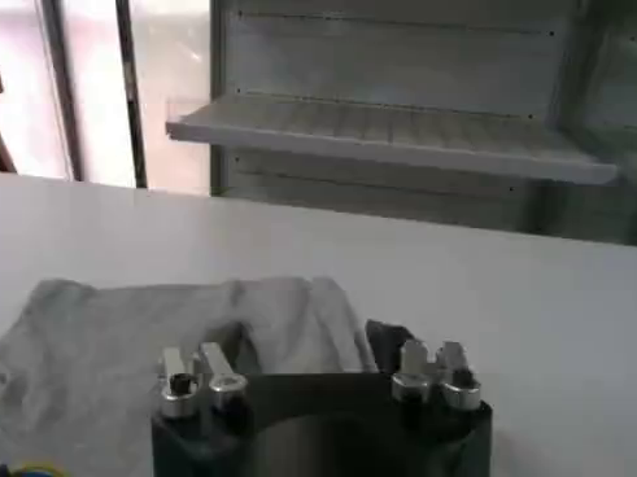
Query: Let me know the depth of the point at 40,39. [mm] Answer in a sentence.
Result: Measured from the camera, the point at 40,39 is 1529mm away.
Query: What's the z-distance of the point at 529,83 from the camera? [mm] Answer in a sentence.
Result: The photo places the point at 529,83 at a depth of 1073mm.
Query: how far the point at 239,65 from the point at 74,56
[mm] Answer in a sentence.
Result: The direct distance between the point at 239,65 and the point at 74,56 works out to 809mm.
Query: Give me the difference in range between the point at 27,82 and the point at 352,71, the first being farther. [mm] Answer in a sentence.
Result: From the viewpoint, the point at 27,82 is farther than the point at 352,71 by approximately 514mm.
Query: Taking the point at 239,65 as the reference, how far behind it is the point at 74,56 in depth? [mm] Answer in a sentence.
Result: Along the optical axis, the point at 74,56 lies beyond the point at 239,65 by 390mm.
